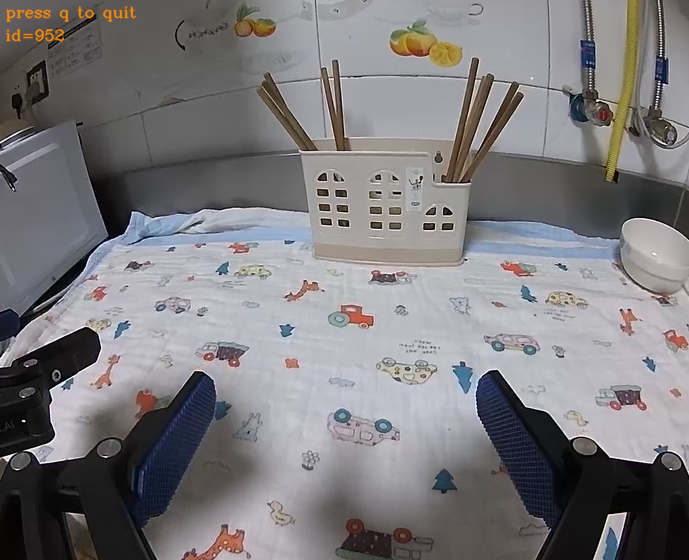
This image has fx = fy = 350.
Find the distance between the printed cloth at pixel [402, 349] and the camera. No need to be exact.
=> 317 millimetres
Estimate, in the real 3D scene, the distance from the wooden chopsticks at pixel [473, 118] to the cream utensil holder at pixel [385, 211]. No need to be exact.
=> 147 millimetres
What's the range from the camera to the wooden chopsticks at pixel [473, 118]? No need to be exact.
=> 304 millimetres
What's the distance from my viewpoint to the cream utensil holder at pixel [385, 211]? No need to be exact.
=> 399 millimetres
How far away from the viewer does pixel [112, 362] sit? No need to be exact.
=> 314 millimetres
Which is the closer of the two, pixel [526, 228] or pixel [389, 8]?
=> pixel [389, 8]
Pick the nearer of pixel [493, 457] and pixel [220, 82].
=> pixel [493, 457]
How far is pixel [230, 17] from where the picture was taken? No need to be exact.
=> 402 millimetres
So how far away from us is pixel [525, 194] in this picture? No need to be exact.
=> 474 millimetres
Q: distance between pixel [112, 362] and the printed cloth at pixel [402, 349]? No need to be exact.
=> 304 millimetres
